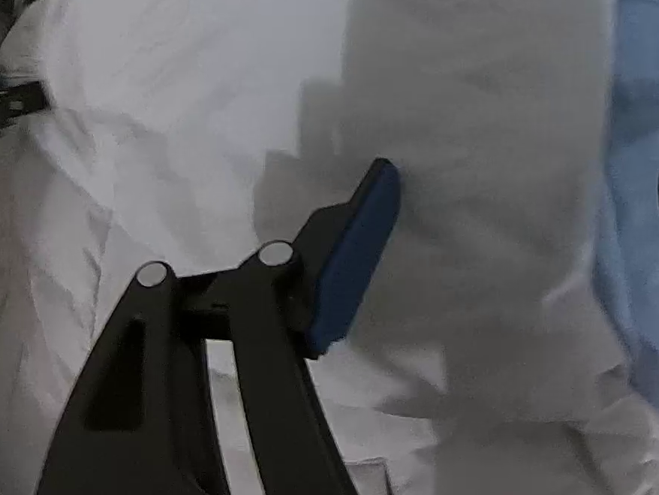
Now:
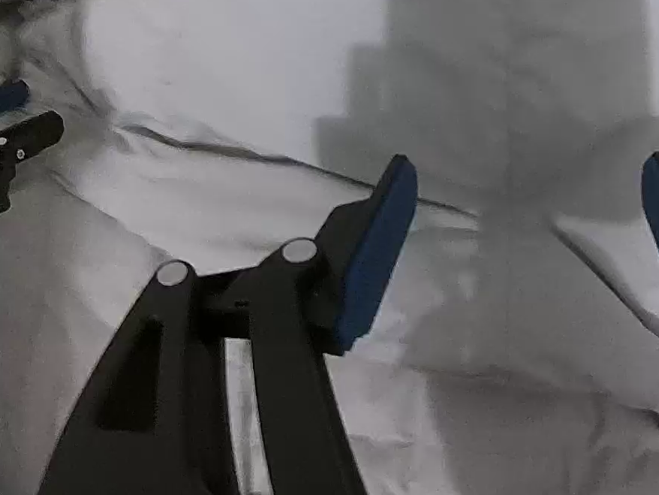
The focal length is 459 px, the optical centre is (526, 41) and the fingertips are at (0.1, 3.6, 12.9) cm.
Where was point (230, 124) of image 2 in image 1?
[183, 117]
